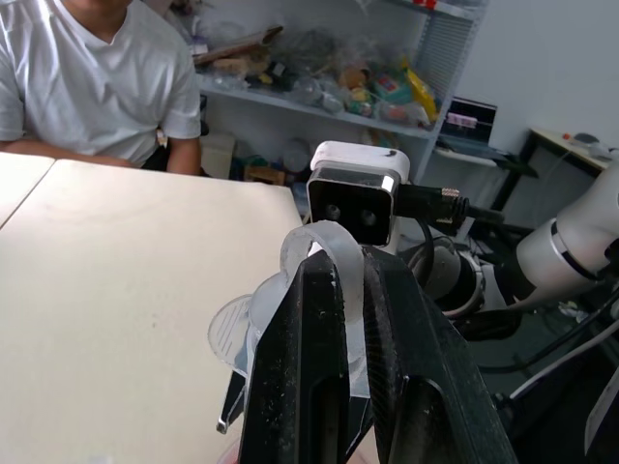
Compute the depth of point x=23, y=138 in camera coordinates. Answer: ~80.5 cm
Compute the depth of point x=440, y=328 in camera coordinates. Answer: ~6.9 cm
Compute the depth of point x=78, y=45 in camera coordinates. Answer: ~75.6 cm
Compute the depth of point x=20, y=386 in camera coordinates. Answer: ~28.5 cm
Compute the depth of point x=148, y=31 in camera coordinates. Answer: ~81.7 cm
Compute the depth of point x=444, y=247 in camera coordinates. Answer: ~29.7 cm
